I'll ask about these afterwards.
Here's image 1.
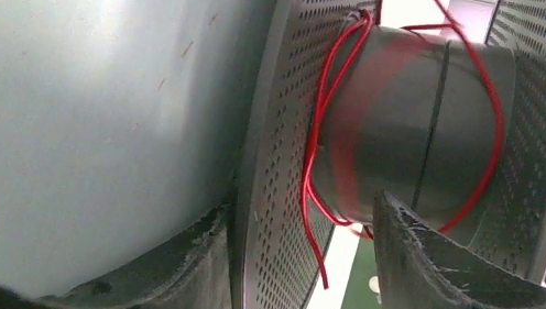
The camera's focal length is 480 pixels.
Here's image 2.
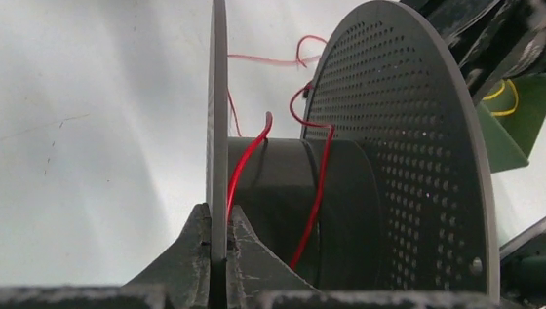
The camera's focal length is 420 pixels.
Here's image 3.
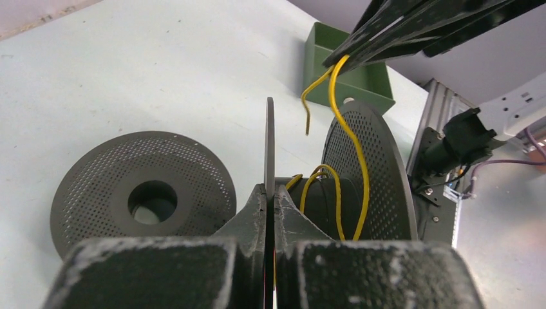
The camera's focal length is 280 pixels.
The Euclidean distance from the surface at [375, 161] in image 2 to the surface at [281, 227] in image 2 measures 0.04 meters.
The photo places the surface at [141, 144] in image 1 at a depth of 0.10 meters.
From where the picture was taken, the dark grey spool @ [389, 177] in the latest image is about 0.14 meters away.
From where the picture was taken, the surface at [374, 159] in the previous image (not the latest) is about 0.16 meters away.
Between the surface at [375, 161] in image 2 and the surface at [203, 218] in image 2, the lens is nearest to the surface at [203, 218] in image 2.
